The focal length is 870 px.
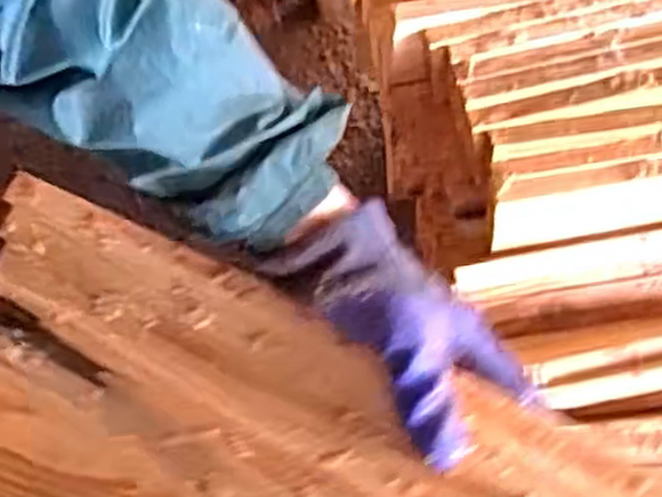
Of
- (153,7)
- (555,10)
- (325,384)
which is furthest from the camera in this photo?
(555,10)

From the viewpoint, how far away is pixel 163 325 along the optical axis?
457 mm

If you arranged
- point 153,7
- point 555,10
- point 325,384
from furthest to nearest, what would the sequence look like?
1. point 555,10
2. point 325,384
3. point 153,7

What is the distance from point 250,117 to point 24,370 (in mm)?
179

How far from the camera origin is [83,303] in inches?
18.33

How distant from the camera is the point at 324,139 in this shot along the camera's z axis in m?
0.425

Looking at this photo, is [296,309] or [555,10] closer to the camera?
[296,309]

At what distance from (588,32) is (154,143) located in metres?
0.437

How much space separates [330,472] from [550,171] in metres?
0.351

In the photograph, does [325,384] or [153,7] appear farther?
[325,384]

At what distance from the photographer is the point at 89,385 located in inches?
17.73

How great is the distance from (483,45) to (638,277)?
0.234 m

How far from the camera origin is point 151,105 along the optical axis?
14.90 inches

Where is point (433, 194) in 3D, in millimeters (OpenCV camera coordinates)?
(98, -50, 828)

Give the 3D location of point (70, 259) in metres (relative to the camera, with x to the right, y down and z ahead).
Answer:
(-0.138, 0.007, 0.475)

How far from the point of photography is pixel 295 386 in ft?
1.443

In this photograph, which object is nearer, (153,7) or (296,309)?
(153,7)

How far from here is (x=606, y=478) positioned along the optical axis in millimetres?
408

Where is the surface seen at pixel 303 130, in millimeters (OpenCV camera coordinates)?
(-13, -54, 413)

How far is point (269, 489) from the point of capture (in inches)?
16.59

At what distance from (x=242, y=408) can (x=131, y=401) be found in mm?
57

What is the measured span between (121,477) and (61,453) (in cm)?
3.4

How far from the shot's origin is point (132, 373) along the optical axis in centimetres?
45.1
